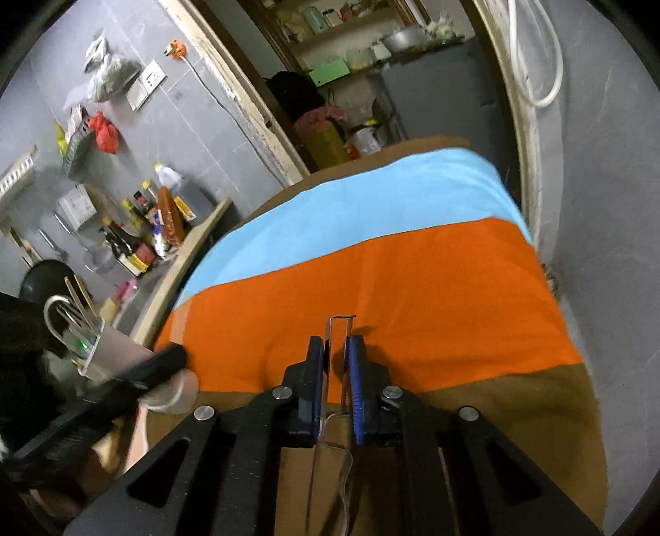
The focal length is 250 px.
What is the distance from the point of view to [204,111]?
0.535 metres

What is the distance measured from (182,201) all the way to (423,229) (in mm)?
711

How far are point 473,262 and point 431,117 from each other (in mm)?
909

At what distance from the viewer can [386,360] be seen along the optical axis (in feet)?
0.555

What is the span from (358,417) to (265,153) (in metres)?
0.723

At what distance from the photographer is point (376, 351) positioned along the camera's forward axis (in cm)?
17.8

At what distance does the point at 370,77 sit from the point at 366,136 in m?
0.513

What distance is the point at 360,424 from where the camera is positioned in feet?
0.218

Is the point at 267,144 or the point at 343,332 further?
the point at 267,144

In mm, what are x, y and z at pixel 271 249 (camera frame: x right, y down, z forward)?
(-79, -38, 328)

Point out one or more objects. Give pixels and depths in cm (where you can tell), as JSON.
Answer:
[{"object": "orange cloth", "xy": [392, 297], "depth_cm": 20.4}, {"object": "cup", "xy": [111, 351]}, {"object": "metal peeler", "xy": [339, 330]}, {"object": "light blue cloth", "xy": [351, 210], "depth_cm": 29.8}]

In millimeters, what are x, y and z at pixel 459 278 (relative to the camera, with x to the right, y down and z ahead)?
(101, 0, 184)

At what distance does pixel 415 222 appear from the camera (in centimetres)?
24.3

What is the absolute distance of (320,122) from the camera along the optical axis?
1.364 meters

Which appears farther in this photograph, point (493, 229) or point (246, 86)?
point (246, 86)

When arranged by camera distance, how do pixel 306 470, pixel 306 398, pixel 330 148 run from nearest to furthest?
pixel 306 398 → pixel 306 470 → pixel 330 148

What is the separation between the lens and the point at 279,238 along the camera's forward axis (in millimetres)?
335

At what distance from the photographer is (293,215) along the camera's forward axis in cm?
35.0
